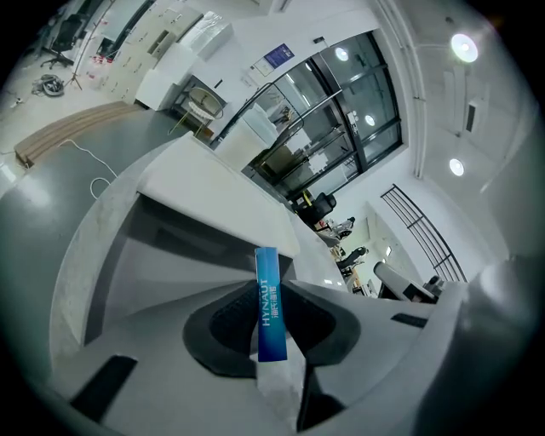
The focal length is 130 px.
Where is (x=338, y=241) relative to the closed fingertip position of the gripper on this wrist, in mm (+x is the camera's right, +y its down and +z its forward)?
(706, 182, 1096)

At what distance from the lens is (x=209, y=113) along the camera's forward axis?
5.176ft

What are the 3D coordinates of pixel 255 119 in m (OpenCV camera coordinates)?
(-0.023, -0.182, 0.202)

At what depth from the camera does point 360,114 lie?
7.217 feet

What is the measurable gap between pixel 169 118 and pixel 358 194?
5.04 metres

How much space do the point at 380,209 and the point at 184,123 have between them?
569.1 centimetres

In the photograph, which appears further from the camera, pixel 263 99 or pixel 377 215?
pixel 377 215

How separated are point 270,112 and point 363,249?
303.8 cm

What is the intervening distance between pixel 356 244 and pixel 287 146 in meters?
6.91

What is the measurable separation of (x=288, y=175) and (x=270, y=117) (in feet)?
4.82

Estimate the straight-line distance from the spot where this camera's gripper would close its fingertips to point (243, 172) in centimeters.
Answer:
251.8

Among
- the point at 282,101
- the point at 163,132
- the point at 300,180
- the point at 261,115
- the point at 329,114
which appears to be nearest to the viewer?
the point at 261,115

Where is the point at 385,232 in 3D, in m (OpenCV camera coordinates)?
(4.337, 0.539, 3.795)

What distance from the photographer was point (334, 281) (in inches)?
23.46

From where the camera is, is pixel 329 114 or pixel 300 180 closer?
pixel 329 114

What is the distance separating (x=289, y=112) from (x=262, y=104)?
0.54 m

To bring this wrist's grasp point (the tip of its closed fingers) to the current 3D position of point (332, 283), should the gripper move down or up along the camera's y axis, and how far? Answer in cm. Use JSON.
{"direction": "down", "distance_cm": 27.1}

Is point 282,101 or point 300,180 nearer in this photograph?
point 282,101

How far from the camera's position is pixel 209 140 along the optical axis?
6.325 feet

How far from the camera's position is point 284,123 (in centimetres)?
186.8

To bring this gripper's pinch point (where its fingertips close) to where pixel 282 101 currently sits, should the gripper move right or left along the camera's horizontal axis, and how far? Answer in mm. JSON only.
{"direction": "right", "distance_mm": 222}

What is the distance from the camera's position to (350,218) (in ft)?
11.36

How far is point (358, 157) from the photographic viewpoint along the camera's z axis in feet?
9.65

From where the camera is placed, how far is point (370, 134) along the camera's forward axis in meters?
2.57

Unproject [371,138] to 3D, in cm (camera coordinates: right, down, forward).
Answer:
(282.3, -219.4, 261.7)

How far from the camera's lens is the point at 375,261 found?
5.75 meters

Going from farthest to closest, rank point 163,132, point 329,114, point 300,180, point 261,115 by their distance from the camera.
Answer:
point 300,180 > point 329,114 > point 163,132 > point 261,115
